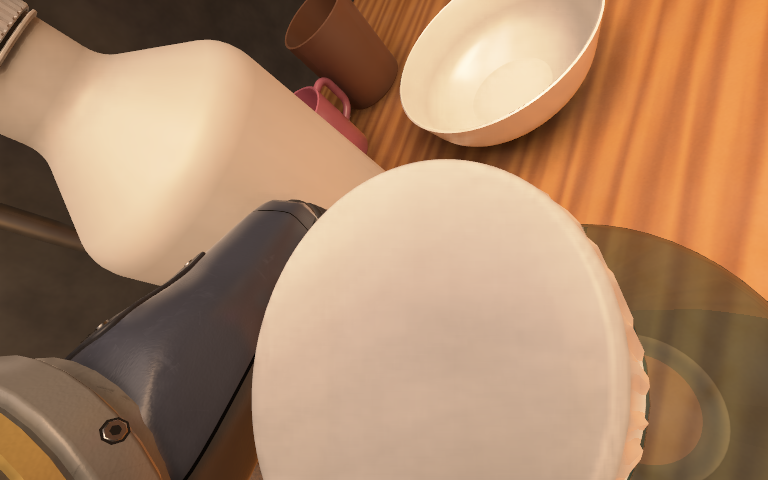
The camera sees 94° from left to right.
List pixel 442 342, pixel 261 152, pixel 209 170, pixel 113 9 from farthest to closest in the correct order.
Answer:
pixel 113 9
pixel 261 152
pixel 209 170
pixel 442 342

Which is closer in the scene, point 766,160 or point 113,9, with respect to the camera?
point 766,160

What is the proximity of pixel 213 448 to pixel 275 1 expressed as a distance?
5.552ft

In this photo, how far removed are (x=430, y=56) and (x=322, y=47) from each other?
5.42 inches

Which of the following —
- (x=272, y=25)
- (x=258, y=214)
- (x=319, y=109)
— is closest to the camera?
(x=258, y=214)

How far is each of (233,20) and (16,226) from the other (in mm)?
945

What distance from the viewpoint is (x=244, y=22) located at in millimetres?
1318

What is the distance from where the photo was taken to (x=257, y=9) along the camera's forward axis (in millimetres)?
1349

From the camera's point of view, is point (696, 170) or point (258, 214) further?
point (696, 170)

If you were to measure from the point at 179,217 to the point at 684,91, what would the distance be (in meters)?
0.381

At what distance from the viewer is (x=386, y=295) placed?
0.111ft

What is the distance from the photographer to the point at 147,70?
0.216m

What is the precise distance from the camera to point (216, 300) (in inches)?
3.22

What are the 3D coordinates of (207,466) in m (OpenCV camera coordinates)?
(-0.032, 0.041, 0.065)

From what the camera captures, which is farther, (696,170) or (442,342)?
(696,170)

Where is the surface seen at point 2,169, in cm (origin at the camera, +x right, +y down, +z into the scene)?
(-96.0, -17.7, 90.5)

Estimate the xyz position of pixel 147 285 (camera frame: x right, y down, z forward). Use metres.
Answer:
(-0.771, 0.148, 1.172)

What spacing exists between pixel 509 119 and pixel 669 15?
0.181 meters

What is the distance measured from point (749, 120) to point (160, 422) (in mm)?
372

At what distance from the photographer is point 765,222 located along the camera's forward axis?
0.230 metres

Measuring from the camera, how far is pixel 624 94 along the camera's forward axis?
31.4 cm

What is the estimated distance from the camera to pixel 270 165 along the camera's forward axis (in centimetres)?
23.3

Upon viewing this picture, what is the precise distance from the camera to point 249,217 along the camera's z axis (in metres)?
0.123
